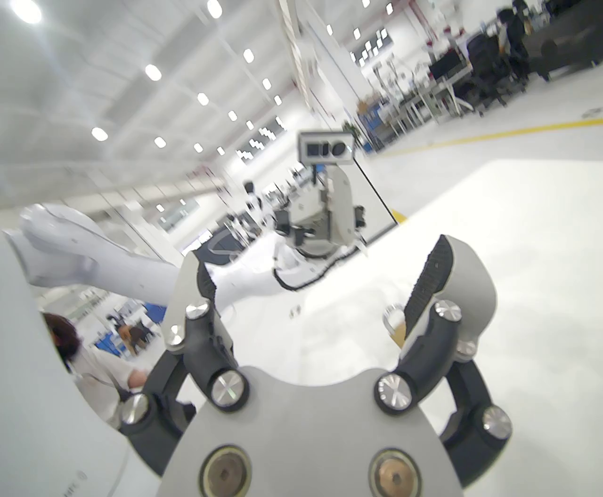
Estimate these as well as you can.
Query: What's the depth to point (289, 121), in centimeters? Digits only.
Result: 582.0
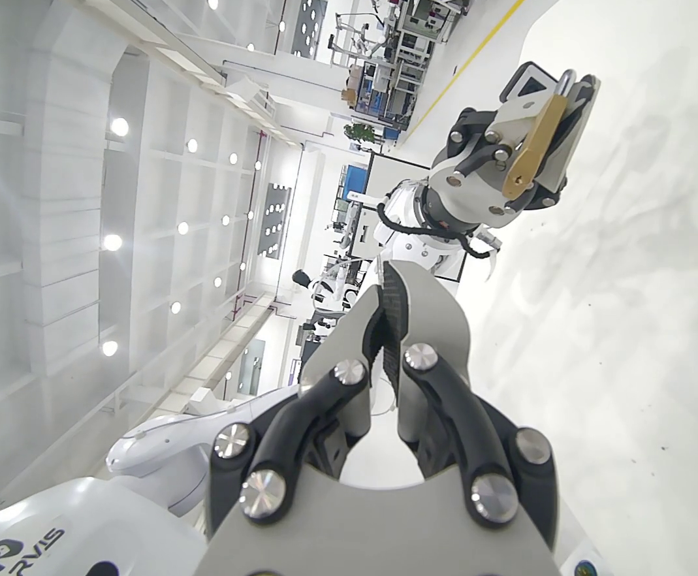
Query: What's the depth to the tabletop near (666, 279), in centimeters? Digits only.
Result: 20.8
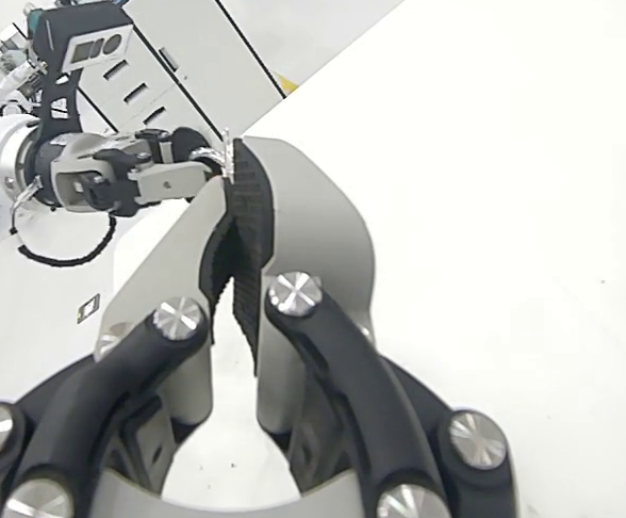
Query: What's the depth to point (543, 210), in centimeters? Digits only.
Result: 35.3
